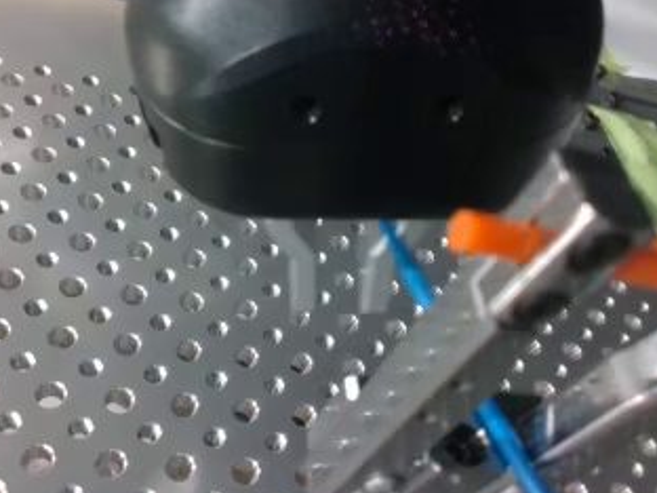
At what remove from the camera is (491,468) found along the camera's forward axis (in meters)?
0.083

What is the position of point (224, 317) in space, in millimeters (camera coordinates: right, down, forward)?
(-37, 25, 226)

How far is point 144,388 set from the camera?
0.199 m

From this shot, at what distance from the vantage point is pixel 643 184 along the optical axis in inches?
14.77

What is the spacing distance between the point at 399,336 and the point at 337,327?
25 millimetres

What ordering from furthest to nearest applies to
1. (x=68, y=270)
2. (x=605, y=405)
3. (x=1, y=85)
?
1. (x=1, y=85)
2. (x=68, y=270)
3. (x=605, y=405)

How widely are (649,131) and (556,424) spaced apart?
0.385 metres

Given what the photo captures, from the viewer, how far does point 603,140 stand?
391mm

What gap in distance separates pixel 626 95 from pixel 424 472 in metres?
0.423

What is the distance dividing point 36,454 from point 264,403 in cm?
7.0

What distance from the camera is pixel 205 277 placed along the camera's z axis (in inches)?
9.21

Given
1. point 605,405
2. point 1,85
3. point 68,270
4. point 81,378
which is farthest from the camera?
point 1,85

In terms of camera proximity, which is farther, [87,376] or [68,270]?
[68,270]

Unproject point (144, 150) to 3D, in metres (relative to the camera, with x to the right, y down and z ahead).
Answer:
(-0.076, -0.040, 0.263)

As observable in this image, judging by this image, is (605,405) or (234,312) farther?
(234,312)

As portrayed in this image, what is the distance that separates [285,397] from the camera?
0.215 metres

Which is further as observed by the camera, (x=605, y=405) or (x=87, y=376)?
(x=87, y=376)

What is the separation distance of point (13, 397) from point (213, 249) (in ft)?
0.289

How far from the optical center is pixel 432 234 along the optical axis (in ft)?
0.951

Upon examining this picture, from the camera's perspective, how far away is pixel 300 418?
21.3cm

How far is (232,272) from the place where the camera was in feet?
0.786

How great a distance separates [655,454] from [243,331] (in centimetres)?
16.7

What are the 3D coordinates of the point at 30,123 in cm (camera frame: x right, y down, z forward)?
(-11.9, -4.9, 25.2)
